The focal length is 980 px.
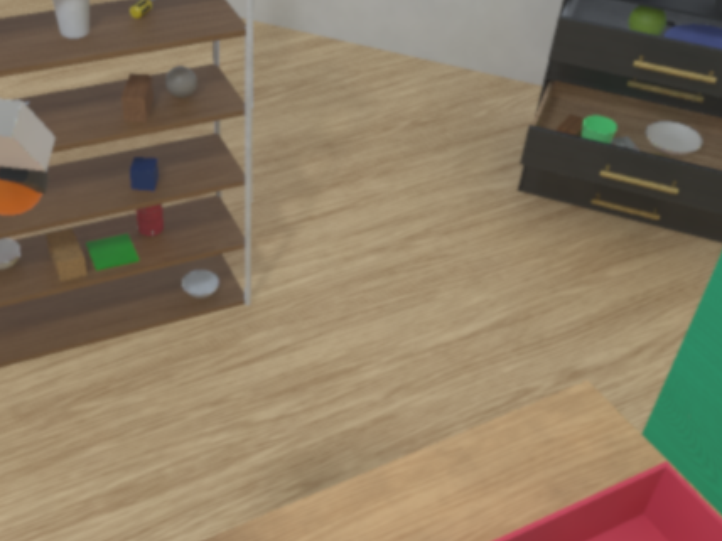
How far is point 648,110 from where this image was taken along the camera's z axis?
236.2 cm

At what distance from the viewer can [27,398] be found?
184.9 cm

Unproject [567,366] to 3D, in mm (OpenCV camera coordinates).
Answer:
(423, 198, 2041)

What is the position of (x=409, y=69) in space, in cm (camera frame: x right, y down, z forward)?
(13.8, -58.4, 291.1)

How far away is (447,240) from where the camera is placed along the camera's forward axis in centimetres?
232.4

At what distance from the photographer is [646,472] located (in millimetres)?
886

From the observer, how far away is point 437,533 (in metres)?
0.905

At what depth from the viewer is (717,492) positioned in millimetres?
1177

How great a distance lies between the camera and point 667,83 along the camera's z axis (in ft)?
6.787

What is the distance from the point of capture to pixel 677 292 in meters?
2.248

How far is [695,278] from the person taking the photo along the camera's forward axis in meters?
2.289
